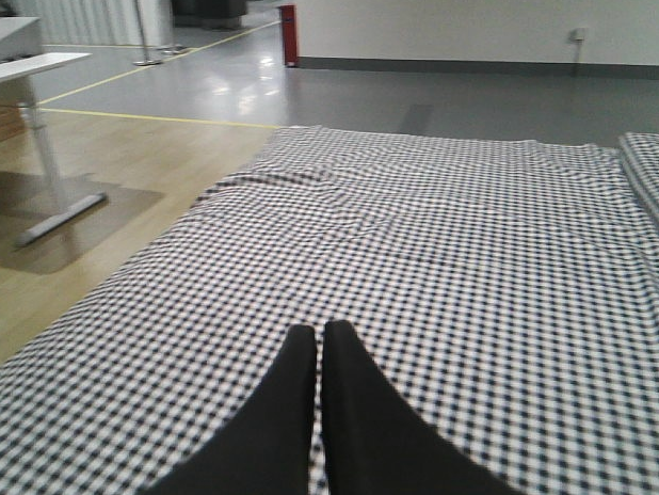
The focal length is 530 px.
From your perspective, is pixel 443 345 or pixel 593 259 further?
pixel 593 259

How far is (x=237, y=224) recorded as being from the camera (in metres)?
1.16

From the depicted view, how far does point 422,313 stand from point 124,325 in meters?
0.48

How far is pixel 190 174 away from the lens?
9.121ft

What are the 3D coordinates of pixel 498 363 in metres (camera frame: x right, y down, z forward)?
(0.238, 0.163, 0.763)

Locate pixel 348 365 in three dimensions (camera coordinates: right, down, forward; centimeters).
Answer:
(0.3, 2.2, 9.8)

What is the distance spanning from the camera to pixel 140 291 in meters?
0.94

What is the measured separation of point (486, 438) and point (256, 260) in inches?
21.44

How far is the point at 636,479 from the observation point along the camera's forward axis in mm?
601

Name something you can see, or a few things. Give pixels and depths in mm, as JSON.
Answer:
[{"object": "checked bed", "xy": [470, 239], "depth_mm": 1080}, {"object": "grey table leg", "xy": [62, 216], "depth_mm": 2319}]

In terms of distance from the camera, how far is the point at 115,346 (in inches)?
32.08

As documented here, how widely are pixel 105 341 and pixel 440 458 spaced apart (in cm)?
84.6

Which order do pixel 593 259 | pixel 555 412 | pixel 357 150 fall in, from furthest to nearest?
pixel 357 150
pixel 593 259
pixel 555 412

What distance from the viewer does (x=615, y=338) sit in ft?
2.64

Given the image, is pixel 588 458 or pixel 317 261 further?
pixel 317 261

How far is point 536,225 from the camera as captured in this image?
1.12 metres

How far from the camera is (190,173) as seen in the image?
9.172 feet

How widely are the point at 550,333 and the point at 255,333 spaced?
44.5cm
